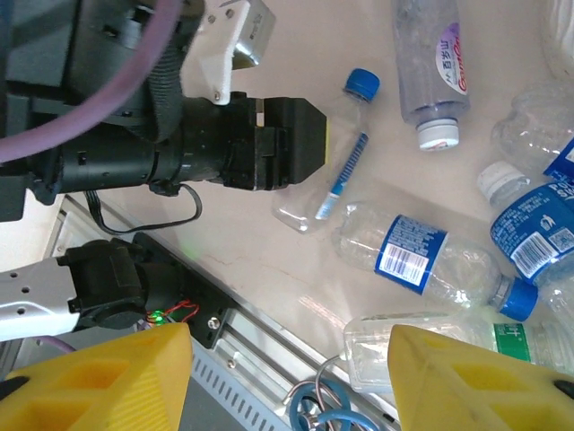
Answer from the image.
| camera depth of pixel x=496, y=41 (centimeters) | 30.5 |
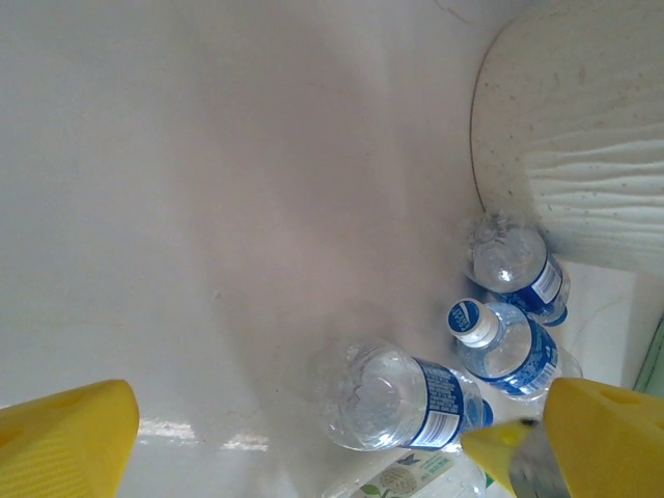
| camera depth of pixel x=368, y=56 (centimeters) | 26.0 |
